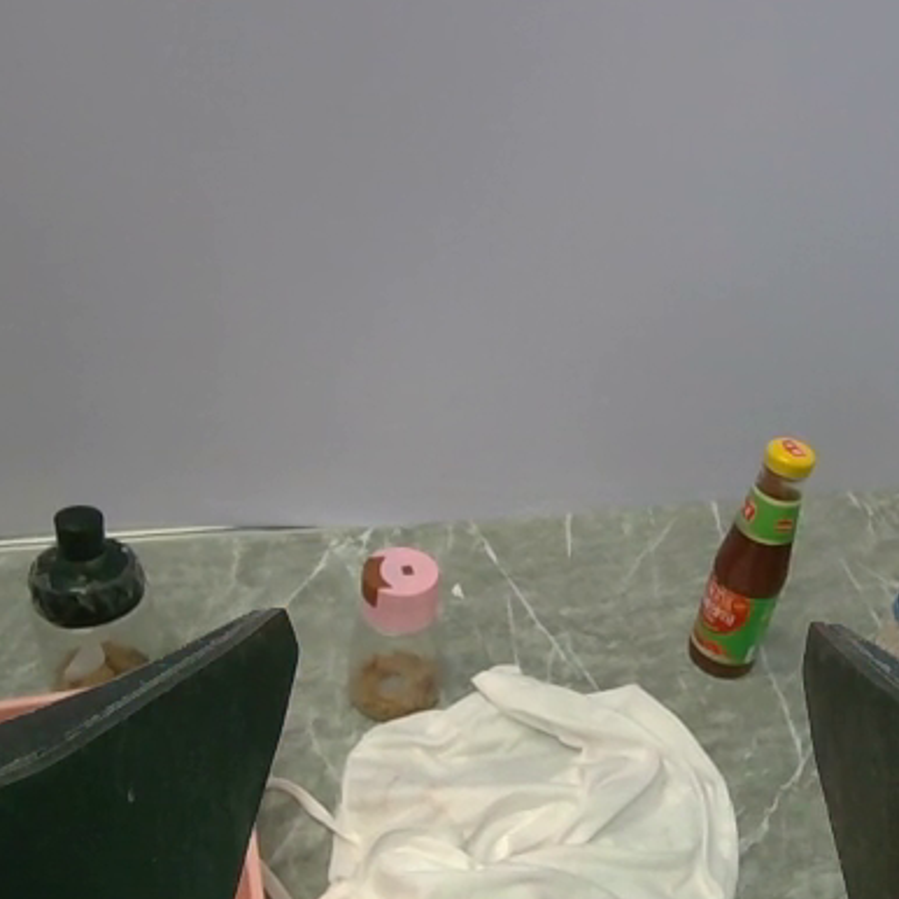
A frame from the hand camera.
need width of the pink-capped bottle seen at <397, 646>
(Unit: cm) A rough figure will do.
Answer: around 5 centimeters
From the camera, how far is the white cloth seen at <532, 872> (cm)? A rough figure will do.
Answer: around 50 centimeters
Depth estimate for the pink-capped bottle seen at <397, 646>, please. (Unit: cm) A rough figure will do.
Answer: around 57 centimeters
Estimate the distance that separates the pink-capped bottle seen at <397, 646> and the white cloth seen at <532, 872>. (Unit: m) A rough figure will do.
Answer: around 0.16 meters
